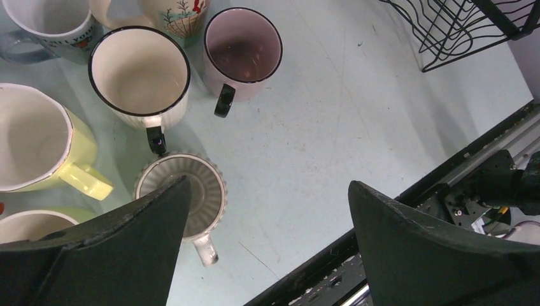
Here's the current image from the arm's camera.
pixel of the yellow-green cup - column 32, row 137
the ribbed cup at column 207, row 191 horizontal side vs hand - Left
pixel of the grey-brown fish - Grey-brown fish not found
